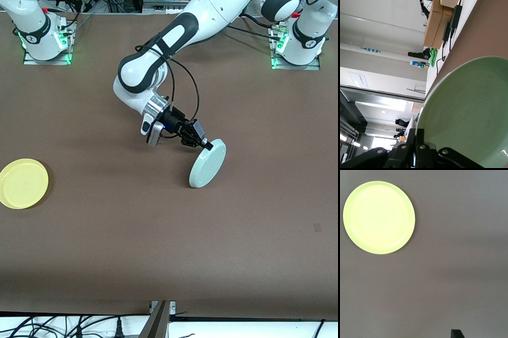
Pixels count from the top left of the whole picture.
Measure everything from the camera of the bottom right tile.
the yellow plate at column 380, row 218 sideways correction: 62 millimeters left.
the yellow plate at column 380, row 218 approach depth from the fingertips: 358 millimeters.
up/down move to align with the yellow plate at column 380, row 218 (tool frame): 143 millimeters up.
